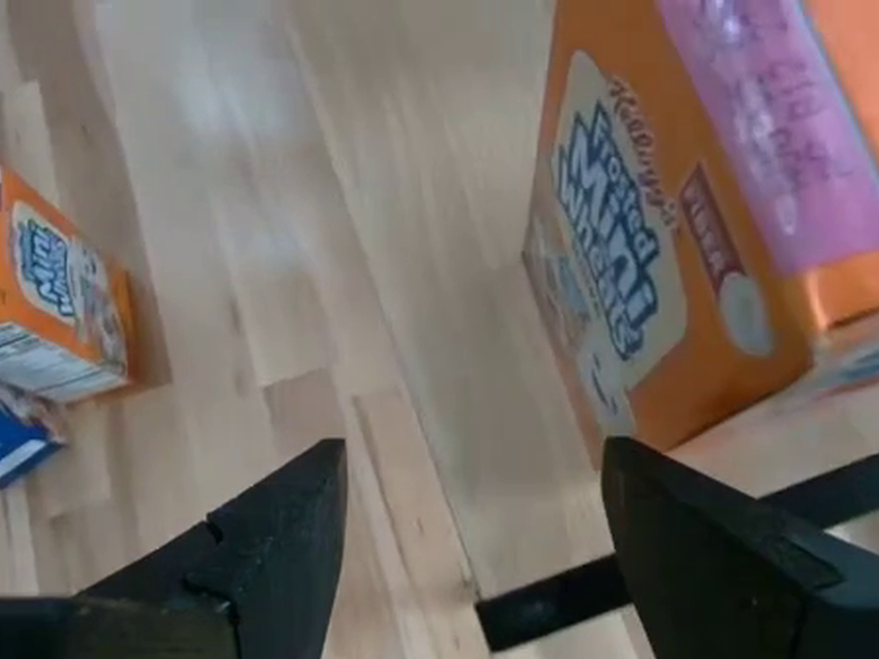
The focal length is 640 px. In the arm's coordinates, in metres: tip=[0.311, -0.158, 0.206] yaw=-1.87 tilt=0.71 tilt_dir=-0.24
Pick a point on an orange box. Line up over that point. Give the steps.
Orange box: at (2, 295)
Where the gripper would land: (474, 507)
Error right in the picture ≈ -0.175 m
Error up in the picture ≈ 0.082 m
Picture right, in the arm's axes = (cos(yaw), sin(yaw)) = (cos(-1.87), sin(-1.87)) = (-0.295, -0.956)
Picture up, in the arm's axes = (-sin(yaw), cos(yaw)) = (0.956, -0.295)
Move = error right · picture right + error up · picture up = -0.175 · (-0.295, -0.956) + 0.082 · (0.956, -0.295) = (0.130, 0.143) m
Target = tip + move = (0.311, -0.158) + (0.130, 0.143) = (0.441, -0.015) m
Distance to move = √(0.130² + 0.143²) = 0.193 m
Lined up before the move (within 0.02 m)? 0.193 ≥ 0.02, so no
